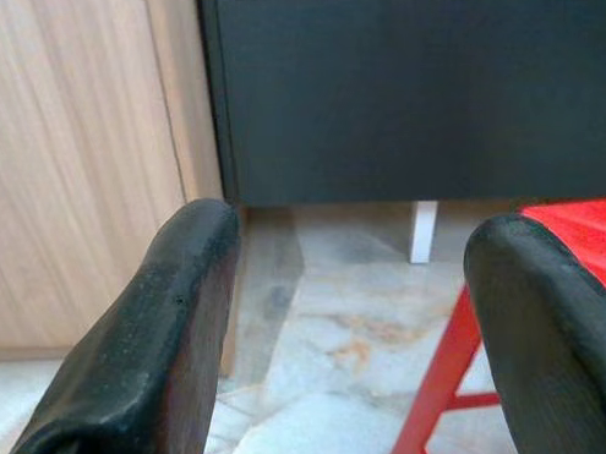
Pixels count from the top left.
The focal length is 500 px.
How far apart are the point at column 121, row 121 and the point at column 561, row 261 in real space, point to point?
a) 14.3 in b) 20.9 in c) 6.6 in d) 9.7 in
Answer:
b
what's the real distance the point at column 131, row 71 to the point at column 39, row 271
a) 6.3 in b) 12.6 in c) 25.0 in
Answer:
b
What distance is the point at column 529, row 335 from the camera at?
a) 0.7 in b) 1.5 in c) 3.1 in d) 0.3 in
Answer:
c
